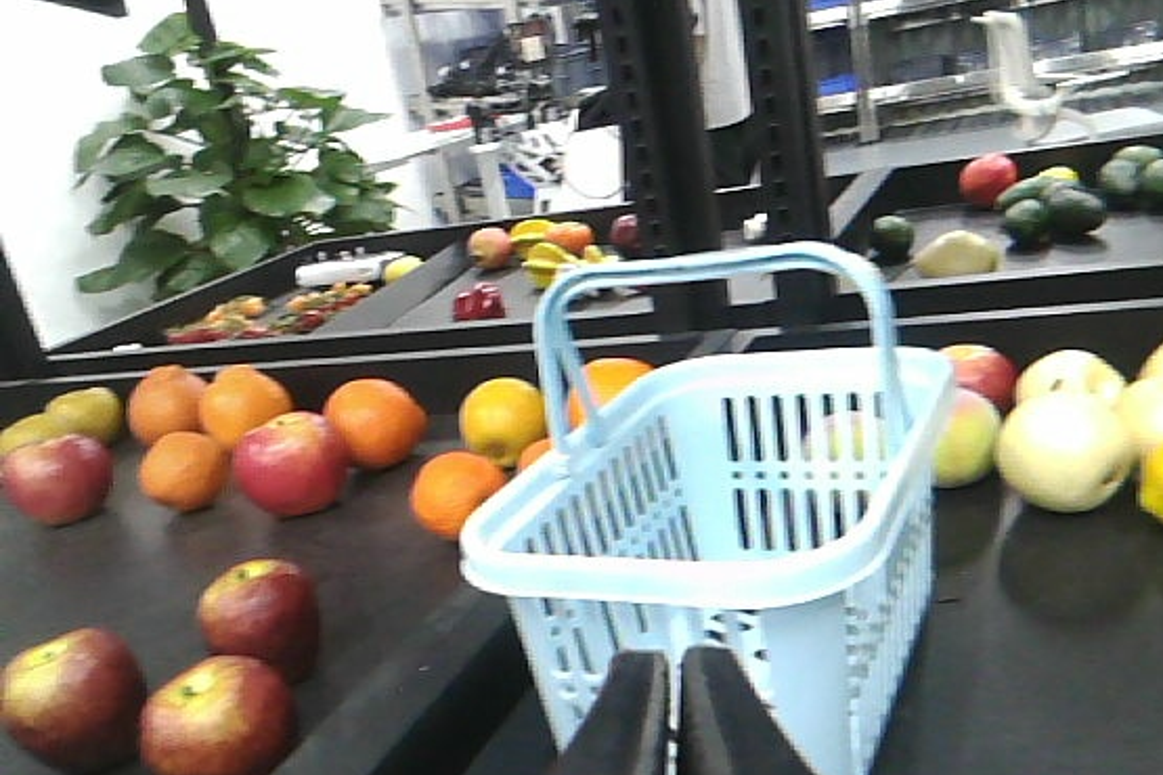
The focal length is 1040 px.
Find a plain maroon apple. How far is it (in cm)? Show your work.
Position in the image: (72, 692)
Edge pixels: (48, 640), (100, 770)
Span in pixels = √((100 - 48)² + (770 - 640)²) = 140 px
Real span ≈ 8.4 cm
Distance from the camera = focal length · real span / span in pixels = 1040 · 8.4 / 140 = 62.4 cm
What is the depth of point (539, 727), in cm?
57.9
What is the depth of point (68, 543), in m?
1.012
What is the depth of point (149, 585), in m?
0.888
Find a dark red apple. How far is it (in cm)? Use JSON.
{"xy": [221, 723], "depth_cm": 54.0}
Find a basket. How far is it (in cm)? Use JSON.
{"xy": [738, 507], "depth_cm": 71.3}
